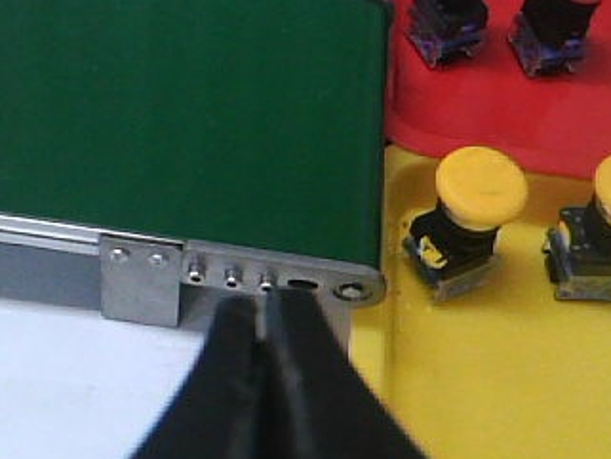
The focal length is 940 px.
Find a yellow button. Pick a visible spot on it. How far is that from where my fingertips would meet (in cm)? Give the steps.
Where the fingertips would meet: at (284, 368), depth: about 11.7 cm
Yellow button: at (480, 181), depth: about 38.3 cm
Ahead = object depth - fingertip depth = 38.3 - 11.7 = 26.6 cm
Right of the fingertips: about 8.7 cm
Down from the fingertips: about -0.3 cm
Distance = sqrt(ahead^2 + right^2 + down^2) = sqrt(26.6^2 + 8.7^2 + (-0.3)^2) = 28.0 cm
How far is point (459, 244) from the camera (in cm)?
39.8
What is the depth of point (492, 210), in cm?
37.5
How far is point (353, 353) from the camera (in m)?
0.385
